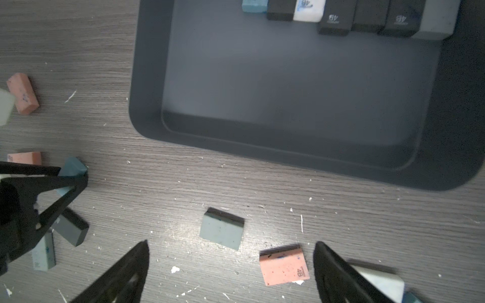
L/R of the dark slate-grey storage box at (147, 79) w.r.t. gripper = left
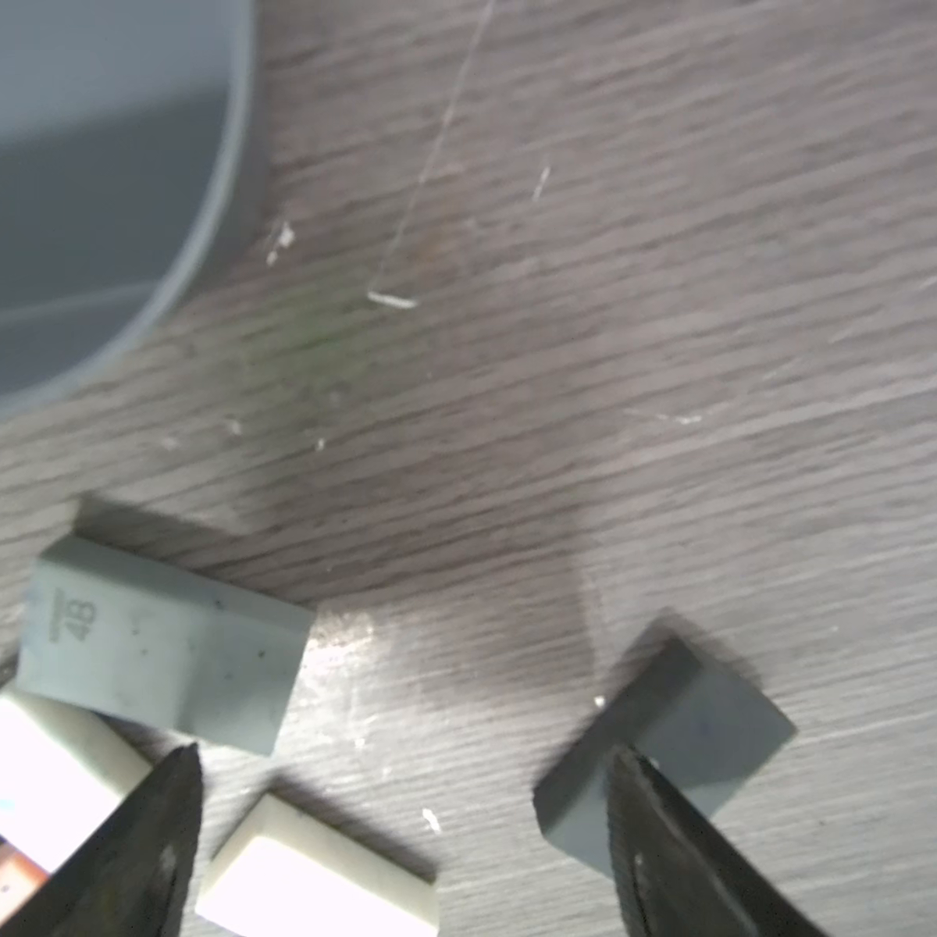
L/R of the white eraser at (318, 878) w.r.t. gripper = left
